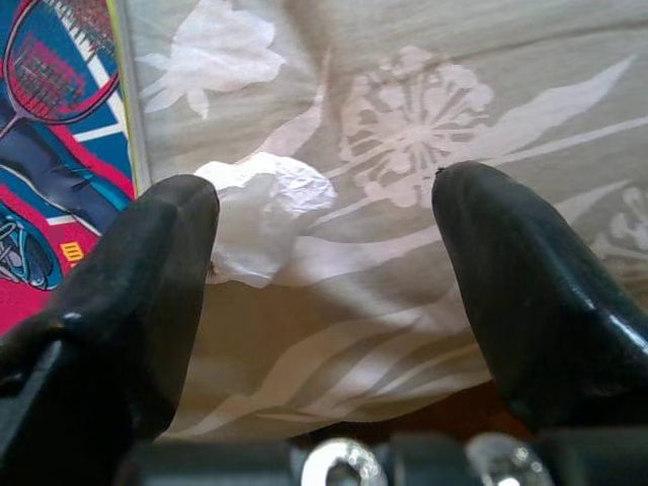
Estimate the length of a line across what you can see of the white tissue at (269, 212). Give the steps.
Actual size ≈ 3.6 cm
Edges: (262, 152), (276, 272)
Apparent size = √((276 − 262)² + (272 − 152)²) = 121 px
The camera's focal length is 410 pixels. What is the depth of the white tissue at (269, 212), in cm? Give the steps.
Distance = focal length × actual size ÷ apparent size = 410 × 3.6 ÷ 121 = 12.2 cm
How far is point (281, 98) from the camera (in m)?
0.128
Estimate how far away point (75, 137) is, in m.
0.131
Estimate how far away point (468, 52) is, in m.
0.129
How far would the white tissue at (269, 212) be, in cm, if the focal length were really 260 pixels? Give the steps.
Distance = focal length × actual size ÷ apparent size = 260 × 3.6 ÷ 121 = 7.7 cm
